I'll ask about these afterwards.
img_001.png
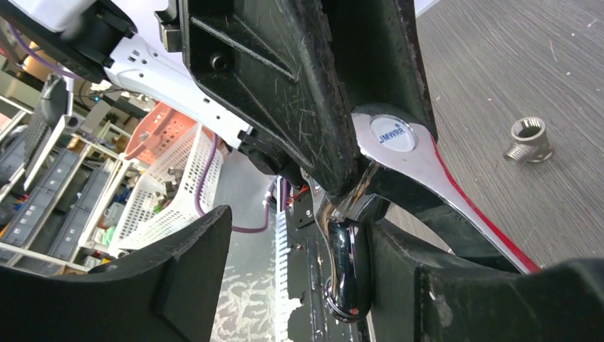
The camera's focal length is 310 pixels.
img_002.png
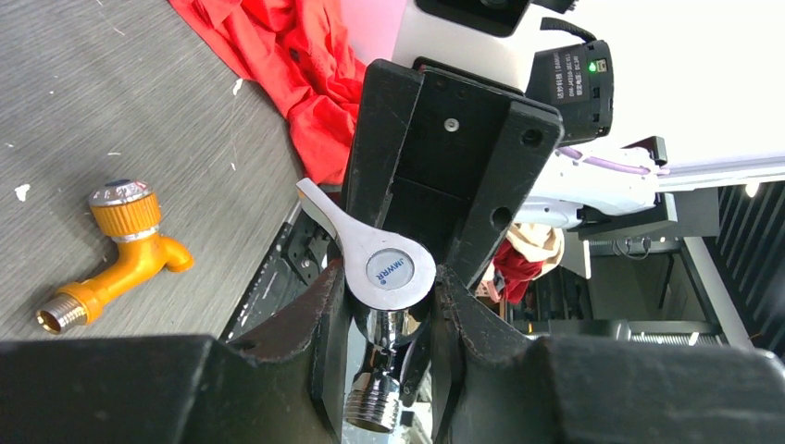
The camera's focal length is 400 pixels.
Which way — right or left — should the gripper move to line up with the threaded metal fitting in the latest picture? Left.
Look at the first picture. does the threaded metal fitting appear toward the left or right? Right.
